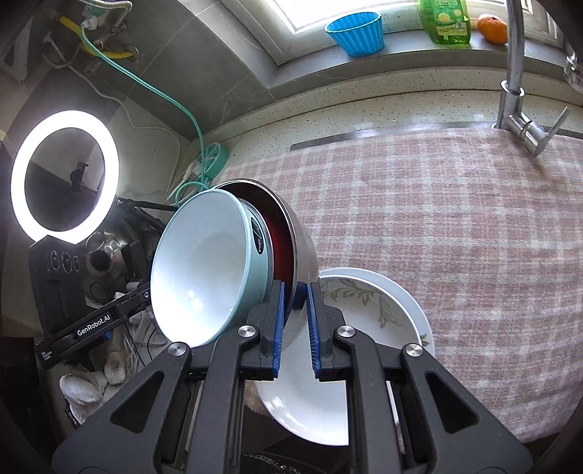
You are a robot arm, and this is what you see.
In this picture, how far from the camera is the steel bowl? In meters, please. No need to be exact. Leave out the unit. 0.13
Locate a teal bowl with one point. (204,274)
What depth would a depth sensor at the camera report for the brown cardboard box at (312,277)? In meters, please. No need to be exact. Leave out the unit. not visible
